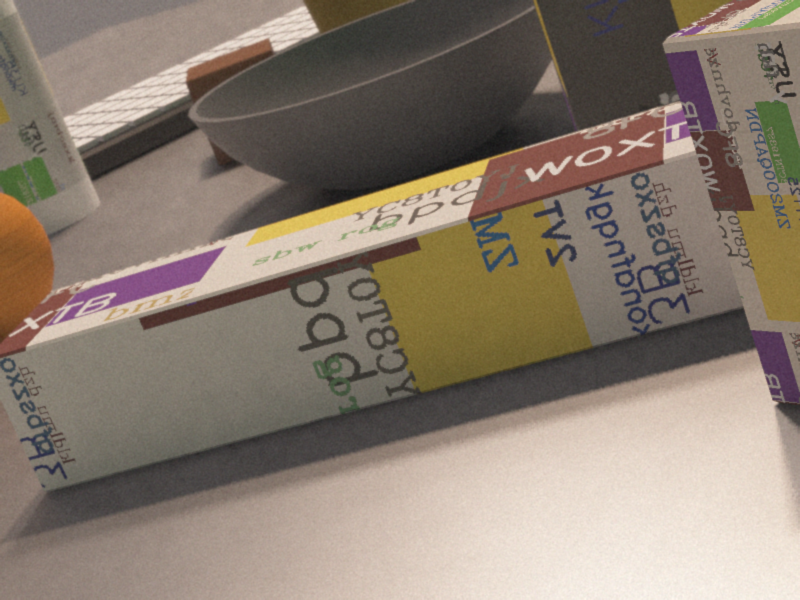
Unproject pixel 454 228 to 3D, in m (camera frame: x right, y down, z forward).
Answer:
(0.012, -0.016, 0.365)

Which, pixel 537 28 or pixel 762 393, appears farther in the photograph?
pixel 537 28

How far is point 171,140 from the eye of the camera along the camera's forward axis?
82.0 centimetres

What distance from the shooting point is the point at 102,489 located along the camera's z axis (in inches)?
15.68

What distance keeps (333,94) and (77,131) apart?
351mm

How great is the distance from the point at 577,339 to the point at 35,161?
395 millimetres

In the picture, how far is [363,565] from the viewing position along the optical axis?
311mm

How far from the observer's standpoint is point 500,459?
0.334m

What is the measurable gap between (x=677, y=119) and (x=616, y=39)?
86 mm

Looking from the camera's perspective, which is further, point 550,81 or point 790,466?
point 550,81

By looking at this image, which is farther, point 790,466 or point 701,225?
point 701,225

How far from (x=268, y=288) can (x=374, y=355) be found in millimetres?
29

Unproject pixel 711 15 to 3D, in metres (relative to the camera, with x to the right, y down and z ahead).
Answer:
(0.057, -0.052, 0.294)

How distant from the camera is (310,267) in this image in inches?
14.74

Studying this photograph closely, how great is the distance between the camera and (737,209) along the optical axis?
29.6 centimetres

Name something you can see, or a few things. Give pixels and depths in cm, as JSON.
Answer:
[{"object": "bowl", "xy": [388, 108], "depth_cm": 53.4}]

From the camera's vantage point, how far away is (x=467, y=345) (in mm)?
375

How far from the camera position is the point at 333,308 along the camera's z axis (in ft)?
1.238
